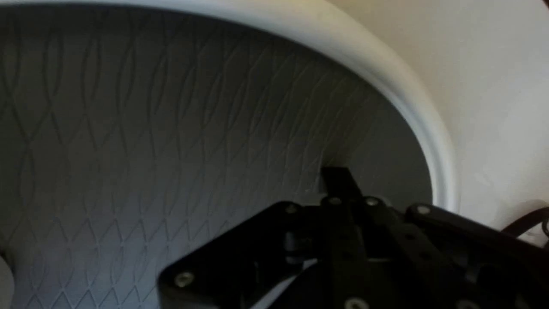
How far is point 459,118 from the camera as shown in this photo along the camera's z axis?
0.725 ft

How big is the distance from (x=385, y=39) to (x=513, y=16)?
9.1 centimetres

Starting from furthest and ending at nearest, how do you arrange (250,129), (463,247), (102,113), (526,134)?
1. (526,134)
2. (250,129)
3. (102,113)
4. (463,247)

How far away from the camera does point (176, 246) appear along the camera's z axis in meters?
0.170

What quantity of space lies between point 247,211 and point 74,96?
0.096 m

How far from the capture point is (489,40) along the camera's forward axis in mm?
192

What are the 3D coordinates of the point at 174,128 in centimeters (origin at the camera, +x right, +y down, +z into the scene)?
(-4.5, -1.2, 13.8)

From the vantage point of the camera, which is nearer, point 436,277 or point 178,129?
point 436,277

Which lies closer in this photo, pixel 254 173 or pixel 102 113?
pixel 102 113

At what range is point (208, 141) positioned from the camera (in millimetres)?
146

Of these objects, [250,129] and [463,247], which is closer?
[463,247]

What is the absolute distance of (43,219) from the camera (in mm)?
142

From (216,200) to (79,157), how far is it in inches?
2.51

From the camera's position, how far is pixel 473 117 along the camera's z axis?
0.226 meters

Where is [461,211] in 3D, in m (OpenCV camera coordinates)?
(0.173, 0.052, 0.296)

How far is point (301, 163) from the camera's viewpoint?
0.165 meters

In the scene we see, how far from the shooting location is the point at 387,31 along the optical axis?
16.1 centimetres

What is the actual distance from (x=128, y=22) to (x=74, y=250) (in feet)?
0.373

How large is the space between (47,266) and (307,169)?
13.8 cm

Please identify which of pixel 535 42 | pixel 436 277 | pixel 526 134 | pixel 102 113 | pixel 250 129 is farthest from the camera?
pixel 526 134

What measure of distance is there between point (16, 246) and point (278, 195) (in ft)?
0.410

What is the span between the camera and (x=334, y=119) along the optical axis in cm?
15.9

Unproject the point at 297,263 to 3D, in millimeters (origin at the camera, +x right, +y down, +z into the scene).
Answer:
(8, 42, 124)
